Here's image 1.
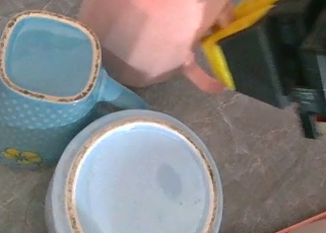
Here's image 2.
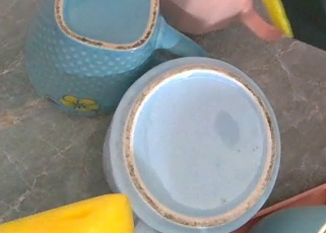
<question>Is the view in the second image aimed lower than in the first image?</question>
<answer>yes</answer>
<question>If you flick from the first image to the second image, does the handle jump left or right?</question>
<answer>right</answer>
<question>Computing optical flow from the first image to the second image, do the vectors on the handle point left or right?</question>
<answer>right</answer>
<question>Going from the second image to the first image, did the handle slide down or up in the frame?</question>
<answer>down</answer>
